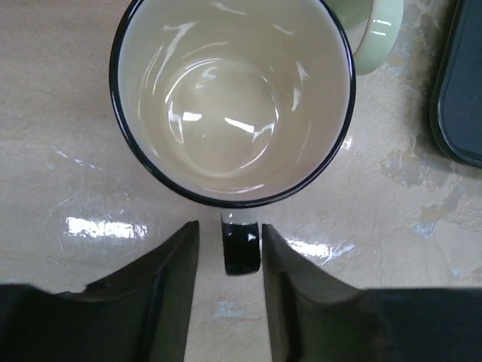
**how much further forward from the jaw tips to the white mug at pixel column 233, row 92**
8.1 cm

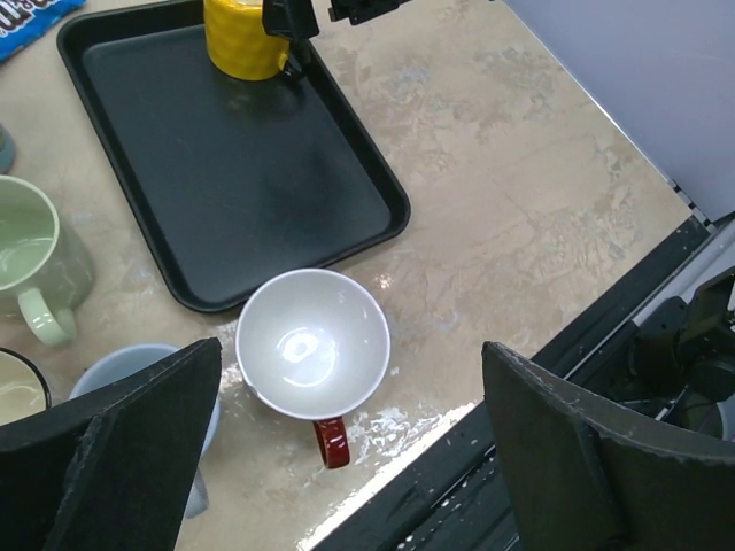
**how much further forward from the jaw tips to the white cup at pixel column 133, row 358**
7.2 cm

